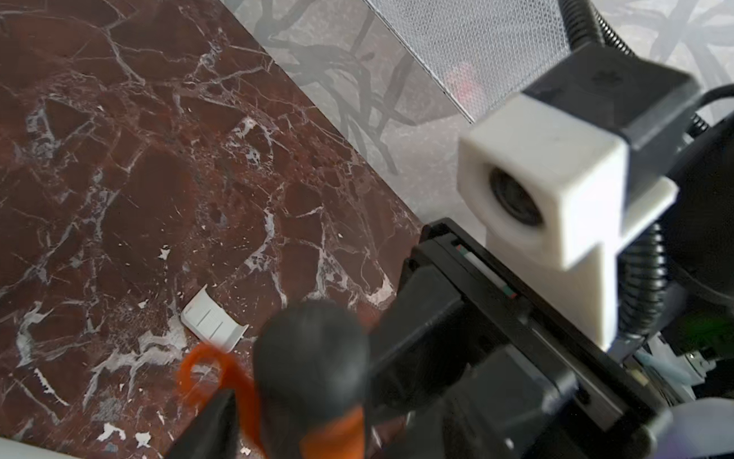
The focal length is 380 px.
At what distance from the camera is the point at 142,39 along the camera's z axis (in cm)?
45.3

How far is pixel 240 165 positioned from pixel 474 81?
0.35 metres

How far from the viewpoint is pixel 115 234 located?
0.32 m

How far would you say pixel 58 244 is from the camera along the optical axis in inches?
11.41

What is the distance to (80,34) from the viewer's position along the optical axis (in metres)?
0.39

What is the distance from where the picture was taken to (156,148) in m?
0.39

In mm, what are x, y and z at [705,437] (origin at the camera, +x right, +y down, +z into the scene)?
(548, 312, 689)

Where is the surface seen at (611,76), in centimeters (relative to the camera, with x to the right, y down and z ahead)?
(5.8, -3.5, 9.3)

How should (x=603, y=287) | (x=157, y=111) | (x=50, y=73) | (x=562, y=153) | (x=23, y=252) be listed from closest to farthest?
(x=562, y=153) < (x=603, y=287) < (x=23, y=252) < (x=50, y=73) < (x=157, y=111)

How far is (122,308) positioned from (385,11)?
0.46 m

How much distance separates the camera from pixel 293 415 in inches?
3.49

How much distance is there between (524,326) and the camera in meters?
0.14

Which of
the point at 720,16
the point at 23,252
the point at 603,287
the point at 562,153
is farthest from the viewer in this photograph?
the point at 720,16

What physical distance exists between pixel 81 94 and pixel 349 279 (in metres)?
0.36

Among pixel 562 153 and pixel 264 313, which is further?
pixel 264 313

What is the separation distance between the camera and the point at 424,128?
0.69 metres

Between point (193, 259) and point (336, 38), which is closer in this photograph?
point (193, 259)

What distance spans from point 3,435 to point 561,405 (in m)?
0.31

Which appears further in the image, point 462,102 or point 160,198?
point 462,102

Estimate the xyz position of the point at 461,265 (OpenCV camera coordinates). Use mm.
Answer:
(37, 13, 157)

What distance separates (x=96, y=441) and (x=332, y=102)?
1.924 feet

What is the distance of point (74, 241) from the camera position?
29.9 cm
